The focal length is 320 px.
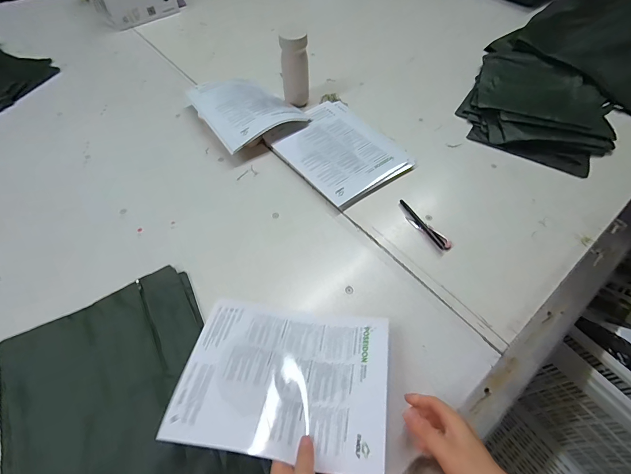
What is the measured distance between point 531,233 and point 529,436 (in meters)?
0.92

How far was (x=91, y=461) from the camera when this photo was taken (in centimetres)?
43.9

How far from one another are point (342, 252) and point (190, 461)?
0.40 meters

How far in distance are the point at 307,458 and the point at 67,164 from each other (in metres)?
0.83

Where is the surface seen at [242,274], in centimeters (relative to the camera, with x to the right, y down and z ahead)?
(-13.7, 6.9, 60.3)

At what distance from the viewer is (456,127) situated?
0.82 metres

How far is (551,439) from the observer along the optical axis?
1.12 m

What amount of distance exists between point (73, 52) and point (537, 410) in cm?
198.9

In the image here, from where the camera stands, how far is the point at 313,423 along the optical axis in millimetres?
411

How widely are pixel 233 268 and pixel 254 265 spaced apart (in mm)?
40

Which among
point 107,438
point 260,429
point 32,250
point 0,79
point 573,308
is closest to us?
point 260,429

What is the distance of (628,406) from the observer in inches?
33.96

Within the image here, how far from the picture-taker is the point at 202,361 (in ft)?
1.52

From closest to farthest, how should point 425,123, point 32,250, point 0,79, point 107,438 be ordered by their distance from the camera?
point 107,438
point 32,250
point 425,123
point 0,79

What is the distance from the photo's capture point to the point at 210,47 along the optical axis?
3.508 feet

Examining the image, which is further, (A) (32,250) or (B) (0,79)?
(B) (0,79)

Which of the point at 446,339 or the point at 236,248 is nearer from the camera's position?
the point at 446,339

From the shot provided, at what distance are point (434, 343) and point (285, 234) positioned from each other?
334 mm

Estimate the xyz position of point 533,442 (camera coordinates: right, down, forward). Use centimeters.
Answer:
(76.8, 72.2, 113.3)

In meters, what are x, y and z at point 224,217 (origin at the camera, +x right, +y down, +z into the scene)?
(-0.191, -0.042, 0.675)

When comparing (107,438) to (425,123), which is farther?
(425,123)

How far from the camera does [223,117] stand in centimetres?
76.1

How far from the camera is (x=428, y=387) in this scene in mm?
490
